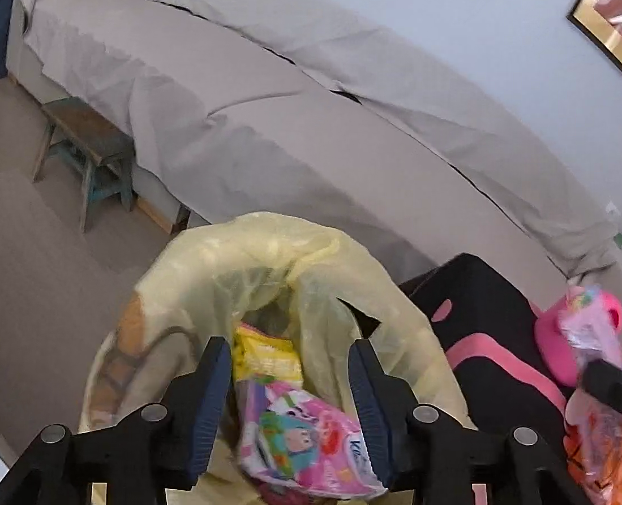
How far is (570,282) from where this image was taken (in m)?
0.93

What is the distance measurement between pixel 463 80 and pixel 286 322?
1041mm

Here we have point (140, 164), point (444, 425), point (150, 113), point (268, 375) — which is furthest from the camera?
point (140, 164)

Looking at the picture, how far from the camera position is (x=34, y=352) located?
0.51 metres

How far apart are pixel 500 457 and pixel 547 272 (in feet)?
3.40

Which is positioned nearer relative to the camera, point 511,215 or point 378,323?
point 378,323

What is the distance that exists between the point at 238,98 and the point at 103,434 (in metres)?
0.73

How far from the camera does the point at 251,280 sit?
223mm

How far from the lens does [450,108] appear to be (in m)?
0.98

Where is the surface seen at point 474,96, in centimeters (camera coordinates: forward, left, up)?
(93.5, -52.5, 49.2)

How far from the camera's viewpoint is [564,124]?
3.277 feet

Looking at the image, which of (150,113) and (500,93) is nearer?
(150,113)

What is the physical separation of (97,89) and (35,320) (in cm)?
60.2

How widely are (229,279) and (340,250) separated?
8.7cm

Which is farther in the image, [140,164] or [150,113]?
[140,164]

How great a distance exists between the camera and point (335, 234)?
25.7cm

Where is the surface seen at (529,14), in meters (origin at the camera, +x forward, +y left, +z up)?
(0.874, -0.838, 0.886)

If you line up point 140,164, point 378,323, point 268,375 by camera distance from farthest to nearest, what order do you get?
point 140,164 → point 378,323 → point 268,375

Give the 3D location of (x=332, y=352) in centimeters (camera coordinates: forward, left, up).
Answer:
(23.1, -1.5, -6.8)

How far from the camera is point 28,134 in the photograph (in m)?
0.84

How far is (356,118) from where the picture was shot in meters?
0.91

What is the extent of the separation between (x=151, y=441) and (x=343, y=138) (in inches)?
30.03

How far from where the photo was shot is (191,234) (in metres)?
0.19
